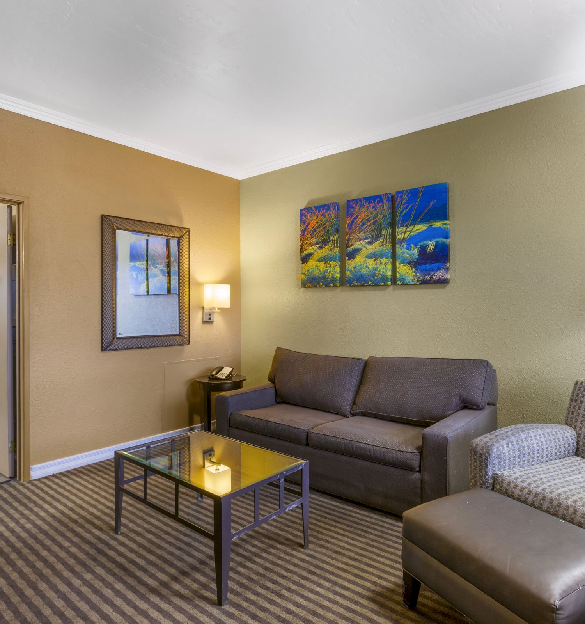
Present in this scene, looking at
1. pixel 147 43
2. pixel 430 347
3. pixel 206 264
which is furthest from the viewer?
pixel 206 264

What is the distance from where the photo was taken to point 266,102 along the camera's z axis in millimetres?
3211

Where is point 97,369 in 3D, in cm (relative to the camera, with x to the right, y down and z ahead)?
(-157, 46, 366)

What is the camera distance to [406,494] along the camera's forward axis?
2.56 meters

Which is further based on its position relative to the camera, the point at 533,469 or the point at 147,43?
the point at 147,43

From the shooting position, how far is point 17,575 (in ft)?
6.88

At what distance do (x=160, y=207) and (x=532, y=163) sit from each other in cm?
300

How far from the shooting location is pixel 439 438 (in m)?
2.42

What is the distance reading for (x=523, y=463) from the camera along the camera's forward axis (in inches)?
86.0

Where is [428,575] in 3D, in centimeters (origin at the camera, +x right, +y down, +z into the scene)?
(51, 98, 169)

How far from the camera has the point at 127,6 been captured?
221 cm

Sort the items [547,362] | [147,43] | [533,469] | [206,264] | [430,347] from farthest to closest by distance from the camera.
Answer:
[206,264] > [430,347] > [547,362] > [147,43] > [533,469]

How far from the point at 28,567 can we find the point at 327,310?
2.83 m

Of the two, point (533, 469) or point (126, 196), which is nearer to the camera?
point (533, 469)

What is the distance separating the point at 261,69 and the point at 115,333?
2.32 meters

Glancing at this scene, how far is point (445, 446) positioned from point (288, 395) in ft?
5.13

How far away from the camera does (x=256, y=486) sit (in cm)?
209

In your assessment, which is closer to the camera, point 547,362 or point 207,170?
point 547,362

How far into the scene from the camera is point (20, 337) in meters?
3.25

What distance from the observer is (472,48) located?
8.43 feet

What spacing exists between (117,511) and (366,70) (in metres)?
2.95

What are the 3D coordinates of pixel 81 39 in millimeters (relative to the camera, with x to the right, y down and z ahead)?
(-1146, -1481, 2461)

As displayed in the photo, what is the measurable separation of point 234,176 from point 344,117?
5.49 feet
